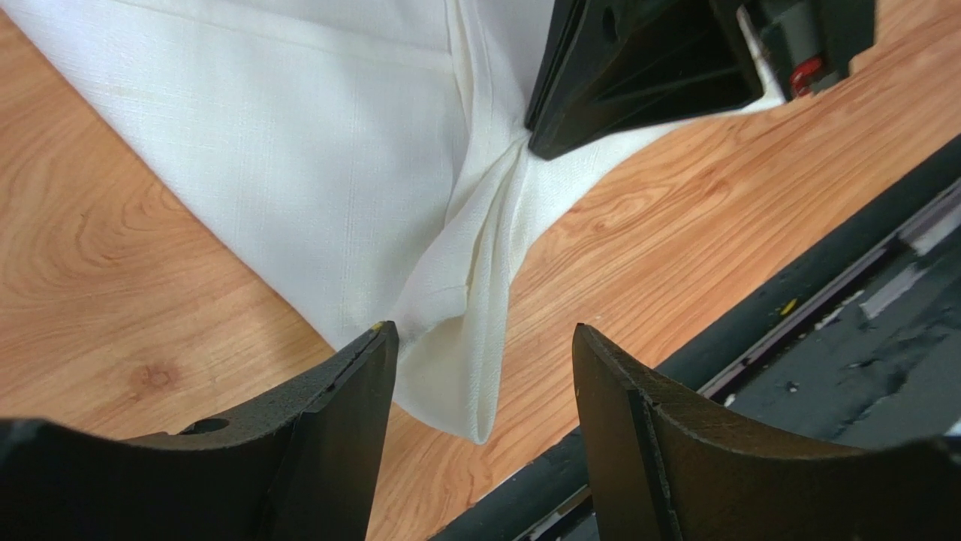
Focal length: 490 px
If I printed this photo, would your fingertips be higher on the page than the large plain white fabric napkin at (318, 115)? no
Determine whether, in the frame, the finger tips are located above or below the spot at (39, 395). above
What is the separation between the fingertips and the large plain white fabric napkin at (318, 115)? roughly 4.2 in
